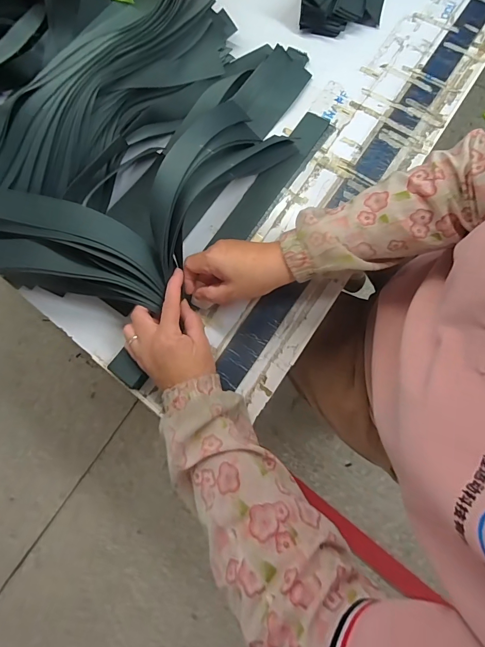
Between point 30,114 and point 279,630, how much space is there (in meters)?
0.570

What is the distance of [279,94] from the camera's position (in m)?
0.453

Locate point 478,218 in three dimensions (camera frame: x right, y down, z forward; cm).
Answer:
(21.8, -10.4, 31.9)

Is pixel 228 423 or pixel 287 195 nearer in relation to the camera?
pixel 228 423

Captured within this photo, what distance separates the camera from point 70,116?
1.264ft

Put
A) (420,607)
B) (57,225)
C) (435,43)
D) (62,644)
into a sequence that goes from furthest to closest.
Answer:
(62,644), (435,43), (57,225), (420,607)

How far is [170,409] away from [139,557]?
967mm

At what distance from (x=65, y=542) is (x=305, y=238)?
47.35 inches

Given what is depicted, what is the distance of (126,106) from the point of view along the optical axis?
417 millimetres

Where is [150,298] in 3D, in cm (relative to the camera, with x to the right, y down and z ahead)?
(-10.6, -3.9, 40.5)

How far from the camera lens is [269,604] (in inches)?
12.54

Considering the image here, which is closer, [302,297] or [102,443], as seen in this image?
[302,297]

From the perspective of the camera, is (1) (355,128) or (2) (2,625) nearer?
(1) (355,128)

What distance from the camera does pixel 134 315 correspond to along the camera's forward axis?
40.5 cm

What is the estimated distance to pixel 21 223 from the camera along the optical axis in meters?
0.399

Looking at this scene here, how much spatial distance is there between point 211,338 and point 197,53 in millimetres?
405

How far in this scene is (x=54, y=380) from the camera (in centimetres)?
123.5

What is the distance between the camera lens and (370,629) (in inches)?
11.37

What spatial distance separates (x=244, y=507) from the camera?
13.78 inches

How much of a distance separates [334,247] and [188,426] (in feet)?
0.732

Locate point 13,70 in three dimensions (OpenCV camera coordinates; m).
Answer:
(-0.350, -0.387, 0.438)

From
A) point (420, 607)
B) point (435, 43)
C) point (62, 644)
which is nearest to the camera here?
point (420, 607)

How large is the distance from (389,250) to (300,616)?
0.976ft
